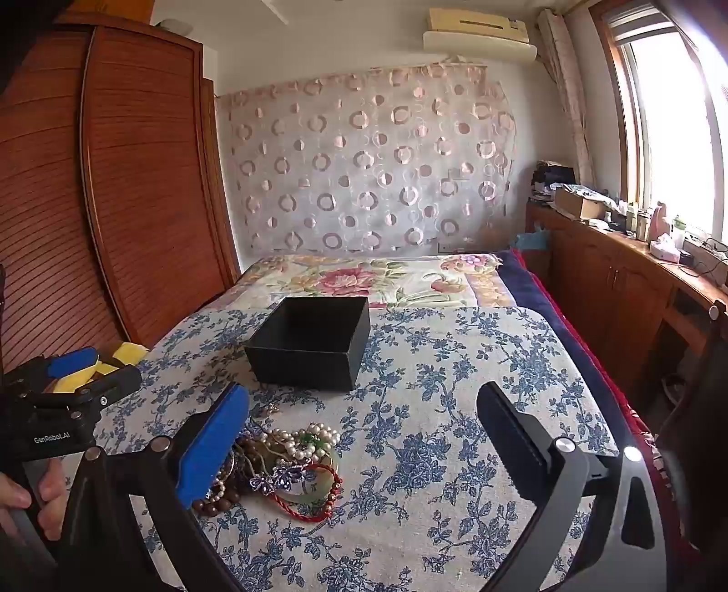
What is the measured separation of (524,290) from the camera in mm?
1054

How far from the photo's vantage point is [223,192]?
2039 mm

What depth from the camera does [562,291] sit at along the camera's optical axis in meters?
1.454

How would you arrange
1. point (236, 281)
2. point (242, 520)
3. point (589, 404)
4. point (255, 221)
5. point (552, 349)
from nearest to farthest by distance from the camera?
point (242, 520), point (589, 404), point (552, 349), point (236, 281), point (255, 221)

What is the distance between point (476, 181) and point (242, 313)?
6.472 ft

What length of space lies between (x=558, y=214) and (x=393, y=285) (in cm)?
126.1

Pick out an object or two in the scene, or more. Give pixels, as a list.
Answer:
- cluttered wooden cabinet (637, 273)

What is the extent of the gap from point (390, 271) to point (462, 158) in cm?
119.1

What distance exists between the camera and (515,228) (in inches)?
76.88

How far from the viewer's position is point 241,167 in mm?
1982

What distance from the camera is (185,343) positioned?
42.8 centimetres

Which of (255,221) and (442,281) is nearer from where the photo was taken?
(442,281)

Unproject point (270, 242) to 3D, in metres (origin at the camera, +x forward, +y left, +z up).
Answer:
(2.287, 0.798, 0.562)

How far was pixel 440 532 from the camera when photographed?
0.516 ft

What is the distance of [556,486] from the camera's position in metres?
0.045

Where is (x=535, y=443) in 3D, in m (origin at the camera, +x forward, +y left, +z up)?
(0.062, -0.050, -0.039)

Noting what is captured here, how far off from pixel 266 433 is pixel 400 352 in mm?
198

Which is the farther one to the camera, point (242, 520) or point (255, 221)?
point (255, 221)
